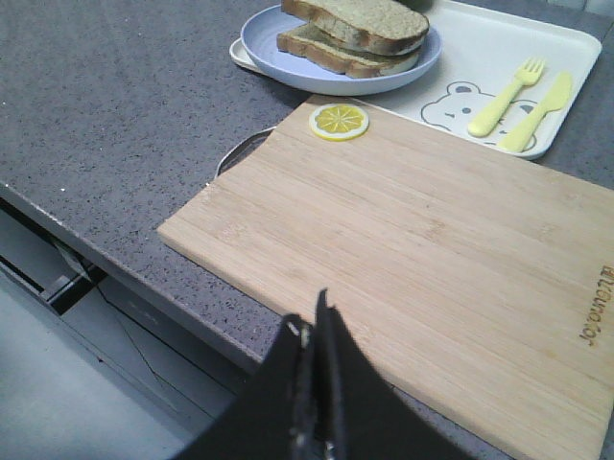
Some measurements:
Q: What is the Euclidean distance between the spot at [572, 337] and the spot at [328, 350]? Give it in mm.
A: approximately 273 millimetres
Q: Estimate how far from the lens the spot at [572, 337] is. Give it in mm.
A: approximately 304 millimetres
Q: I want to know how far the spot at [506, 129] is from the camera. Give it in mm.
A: approximately 467 millimetres
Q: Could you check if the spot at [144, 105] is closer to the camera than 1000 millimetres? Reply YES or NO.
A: YES
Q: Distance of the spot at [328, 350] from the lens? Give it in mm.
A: approximately 92 millimetres
